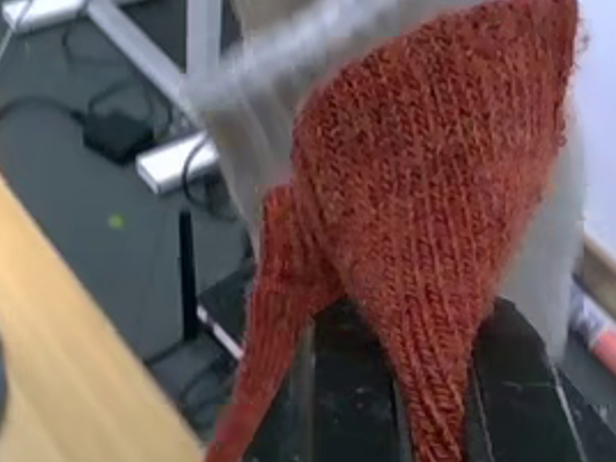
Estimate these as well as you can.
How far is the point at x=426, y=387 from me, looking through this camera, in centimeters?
About 7.2 centimeters.
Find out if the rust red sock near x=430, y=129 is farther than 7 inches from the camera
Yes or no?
No.
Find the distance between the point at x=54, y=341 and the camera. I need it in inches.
Somewhere near 11.0 inches.
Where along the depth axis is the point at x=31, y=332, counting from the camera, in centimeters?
Roughly 28.2 centimeters from the viewpoint.
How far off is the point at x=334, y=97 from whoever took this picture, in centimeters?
Around 8.8 centimeters.
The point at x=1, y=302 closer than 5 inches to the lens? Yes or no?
No.
